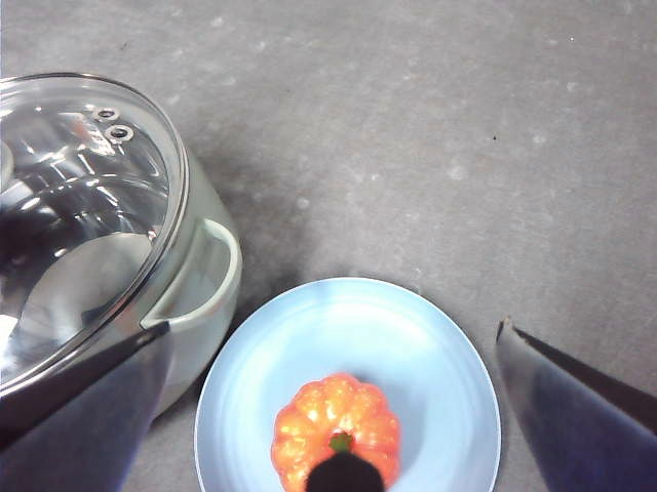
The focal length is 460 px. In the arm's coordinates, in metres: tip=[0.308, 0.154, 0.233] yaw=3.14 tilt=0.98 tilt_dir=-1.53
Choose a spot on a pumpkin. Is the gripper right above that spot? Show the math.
Pumpkin: at (335, 414)
Spot straight below the gripper: (348, 448)
Error right in the image: about -0.008 m
Error up in the image: about 0.019 m
Image right, in the arm's axes = (cos(yaw), sin(yaw)) = (cos(3.14), sin(3.14)) = (-1.000, 0.002)
Image up, in the arm's axes = (-sin(yaw), cos(yaw)) = (-0.002, -1.000)
Move = error right * image right + error up * image up = -0.008 * (-1.000, 0.002) + 0.019 * (-0.002, -1.000) = (0.008, -0.019) m
New position = tip + move = (0.308, 0.154) + (0.008, -0.019) = (0.316, 0.135) m
Distance to move = sqrt(0.008^2 + (-0.019)^2) = 0.021 m
Lined up (within 0.02 m)? 0.021 >= 0.02, so no
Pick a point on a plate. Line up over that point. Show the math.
Plate: at (339, 328)
Spot straight below the gripper: (348, 448)
Error right in the image: about -0.008 m
Error up in the image: about 0.097 m
Image right, in the arm's axes = (cos(yaw), sin(yaw)) = (cos(3.14), sin(3.14)) = (-1.000, 0.002)
Image up, in the arm's axes = (-sin(yaw), cos(yaw)) = (-0.002, -1.000)
Move = error right * image right + error up * image up = -0.008 * (-1.000, 0.002) + 0.097 * (-0.002, -1.000) = (0.008, -0.097) m
New position = tip + move = (0.308, 0.154) + (0.008, -0.097) = (0.316, 0.057) m
Distance to move = sqrt(0.008^2 + (-0.097)^2) = 0.097 m
Lined up before the move (within 0.02 m)? 0.097 >= 0.02, so no
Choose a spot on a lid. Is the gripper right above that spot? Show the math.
Lid: at (83, 204)
Spot straight below the gripper: (348, 448)
Error right in the image: about -0.215 m
Error up in the image: about 0.188 m
Image right, in the arm's axes = (cos(yaw), sin(yaw)) = (cos(3.14), sin(3.14)) = (-1.000, 0.002)
Image up, in the arm's axes = (-sin(yaw), cos(yaw)) = (-0.002, -1.000)
Move = error right * image right + error up * image up = -0.215 * (-1.000, 0.002) + 0.188 * (-0.002, -1.000) = (0.215, -0.188) m
New position = tip + move = (0.308, 0.154) + (0.215, -0.188) = (0.523, -0.034) m
Distance to move = sqrt(0.215^2 + (-0.188)^2) = 0.286 m
Lined up (within 0.02 m)? 0.286 >= 0.02, so no
